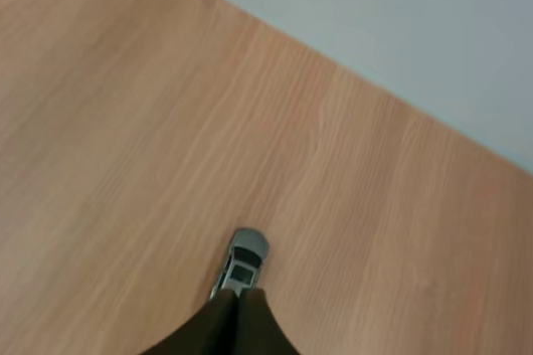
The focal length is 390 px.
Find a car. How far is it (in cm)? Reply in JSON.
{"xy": [249, 246], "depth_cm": 26.5}
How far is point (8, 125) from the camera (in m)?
0.258
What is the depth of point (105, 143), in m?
0.274
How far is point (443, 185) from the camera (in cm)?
35.9
